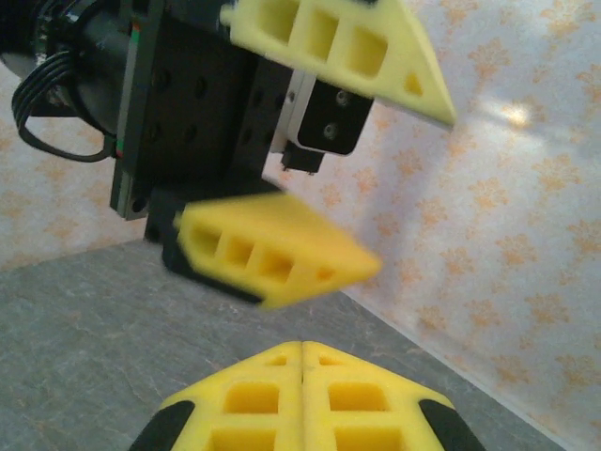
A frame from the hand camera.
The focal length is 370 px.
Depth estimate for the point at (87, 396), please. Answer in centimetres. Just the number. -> 45.5
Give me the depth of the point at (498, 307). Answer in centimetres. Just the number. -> 58.3
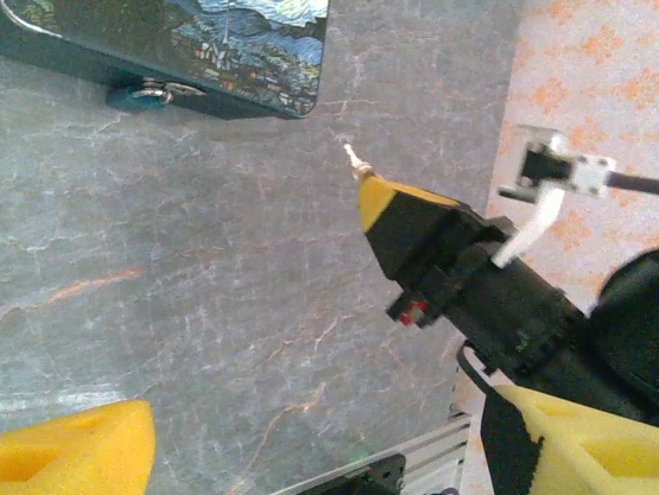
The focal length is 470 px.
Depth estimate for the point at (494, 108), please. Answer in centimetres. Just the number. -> 67.3
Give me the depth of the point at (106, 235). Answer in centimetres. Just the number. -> 27.5
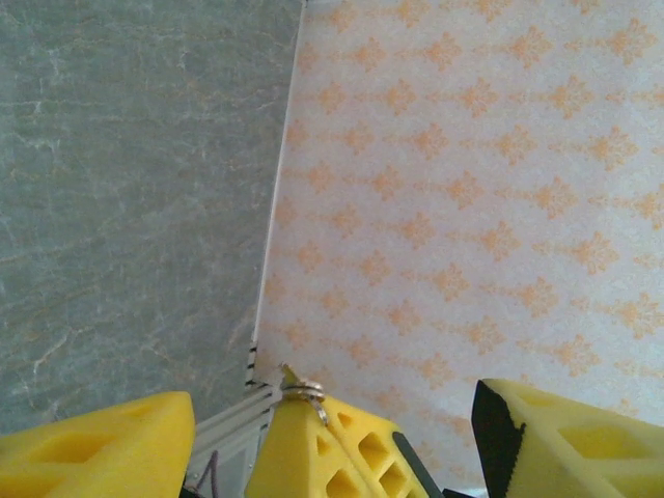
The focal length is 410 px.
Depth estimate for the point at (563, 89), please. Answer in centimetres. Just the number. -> 57.1
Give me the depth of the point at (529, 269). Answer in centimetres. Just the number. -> 58.5
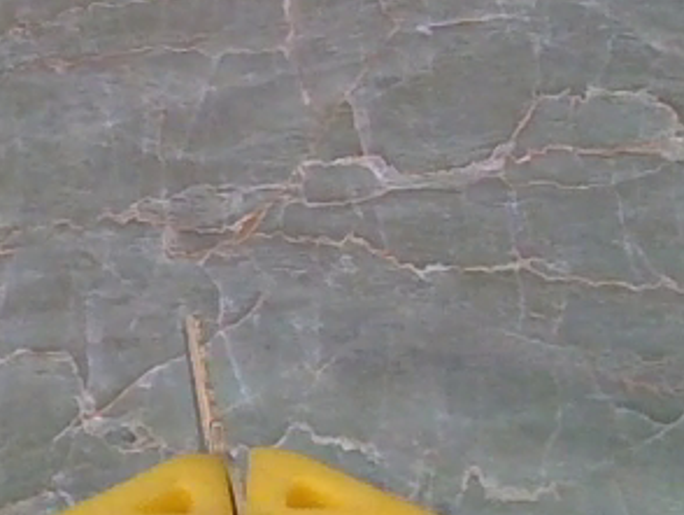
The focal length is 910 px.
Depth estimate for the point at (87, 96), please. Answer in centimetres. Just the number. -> 22.8
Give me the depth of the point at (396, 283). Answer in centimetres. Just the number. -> 18.7
